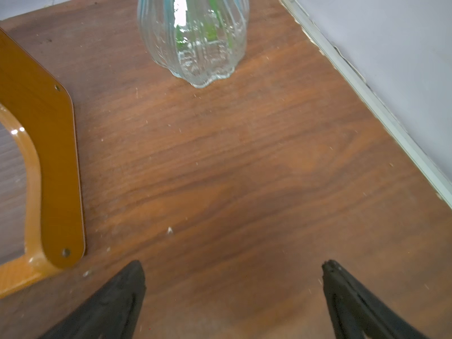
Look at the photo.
* **EE-frame vertical error the vase:** up: 112 millimetres
* **jaw tips to the vase forward along the tool axis:** 149 millimetres
* **the vase horizontal side vs hand:** left
